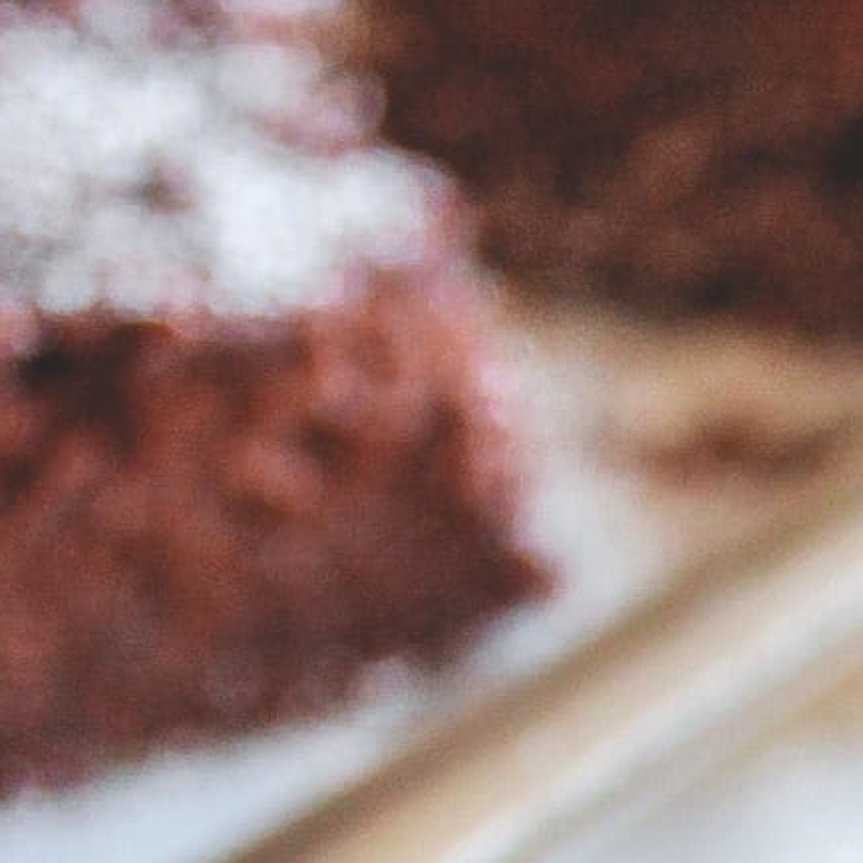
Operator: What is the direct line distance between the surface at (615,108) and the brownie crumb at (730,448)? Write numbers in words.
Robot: twenty-seven millimetres
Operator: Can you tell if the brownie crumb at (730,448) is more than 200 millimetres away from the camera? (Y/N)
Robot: Y
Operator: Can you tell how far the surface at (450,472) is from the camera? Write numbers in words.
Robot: three hundred fifty-one millimetres
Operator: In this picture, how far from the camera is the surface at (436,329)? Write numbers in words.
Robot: three hundred forty-seven millimetres
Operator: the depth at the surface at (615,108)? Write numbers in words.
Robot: three hundred eighty-six millimetres
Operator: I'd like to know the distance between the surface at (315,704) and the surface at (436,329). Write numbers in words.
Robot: twenty-four millimetres
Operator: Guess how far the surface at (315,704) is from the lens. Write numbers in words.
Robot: three hundred fifty-seven millimetres
